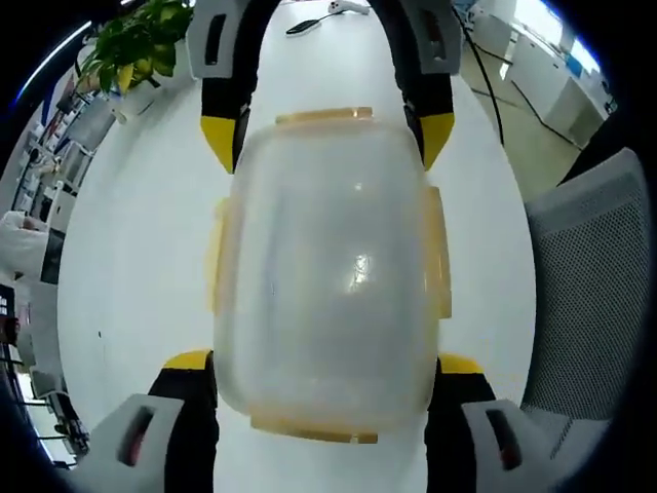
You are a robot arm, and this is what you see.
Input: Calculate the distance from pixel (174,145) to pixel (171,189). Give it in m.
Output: 0.101 m
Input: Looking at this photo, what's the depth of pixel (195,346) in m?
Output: 0.169 m
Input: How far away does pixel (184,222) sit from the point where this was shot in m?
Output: 0.204 m
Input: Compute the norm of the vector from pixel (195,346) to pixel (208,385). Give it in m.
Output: 0.129 m
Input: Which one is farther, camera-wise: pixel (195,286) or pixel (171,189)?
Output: Pixel (171,189)
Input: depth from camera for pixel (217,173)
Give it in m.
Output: 0.212 m
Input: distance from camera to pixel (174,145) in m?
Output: 0.251 m
